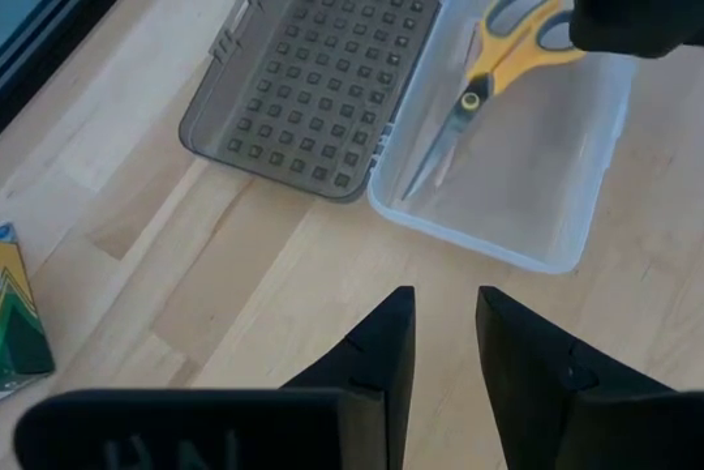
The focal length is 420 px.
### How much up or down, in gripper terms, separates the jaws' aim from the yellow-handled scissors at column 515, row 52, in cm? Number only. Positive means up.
7.6

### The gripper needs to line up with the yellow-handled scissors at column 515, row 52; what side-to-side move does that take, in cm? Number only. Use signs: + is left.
-6.1

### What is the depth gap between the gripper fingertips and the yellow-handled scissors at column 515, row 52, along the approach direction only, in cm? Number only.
20.3

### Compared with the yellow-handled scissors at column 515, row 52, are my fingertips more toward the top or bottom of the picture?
bottom

